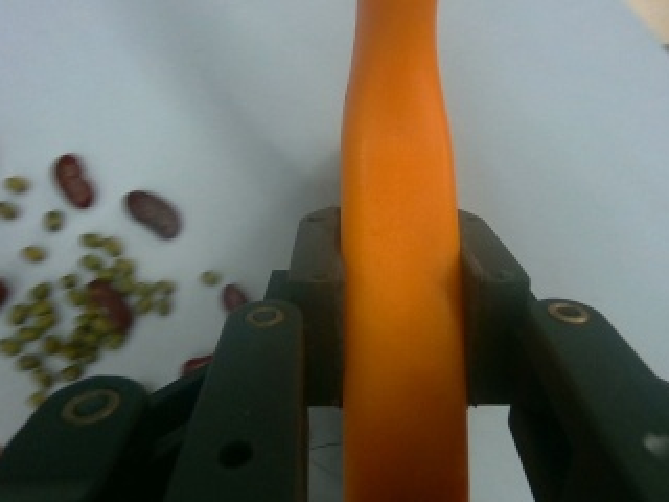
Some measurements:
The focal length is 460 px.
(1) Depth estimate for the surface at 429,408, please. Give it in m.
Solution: 0.078 m
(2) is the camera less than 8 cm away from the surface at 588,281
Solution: no
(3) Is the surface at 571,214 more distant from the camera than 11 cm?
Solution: yes
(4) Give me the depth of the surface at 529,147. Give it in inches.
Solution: 6.8 in
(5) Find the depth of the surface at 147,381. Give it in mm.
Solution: 129 mm
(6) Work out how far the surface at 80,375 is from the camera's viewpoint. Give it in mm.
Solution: 125 mm
